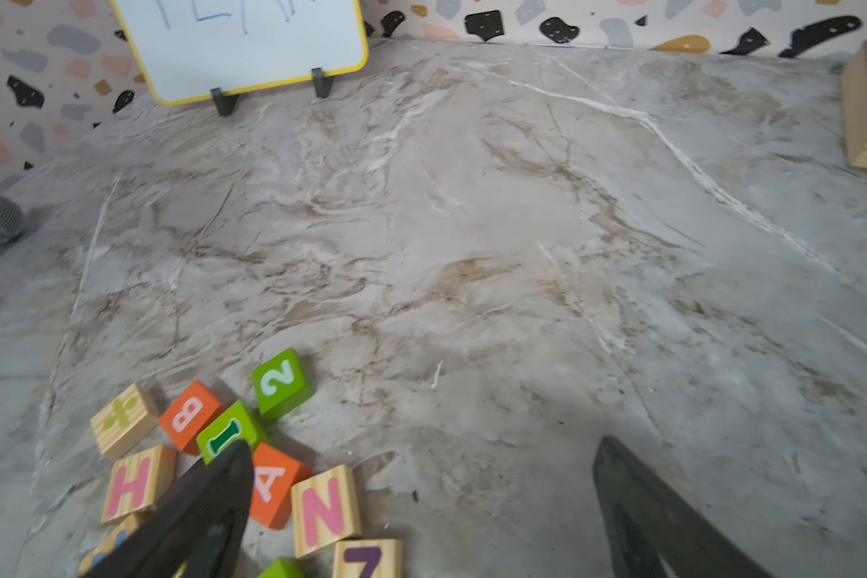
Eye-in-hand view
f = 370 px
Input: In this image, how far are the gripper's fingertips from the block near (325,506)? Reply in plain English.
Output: That's about 12.4 cm.
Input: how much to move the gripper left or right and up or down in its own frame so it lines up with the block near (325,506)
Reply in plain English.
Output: Move the gripper 5.1 cm left and 10.2 cm down.
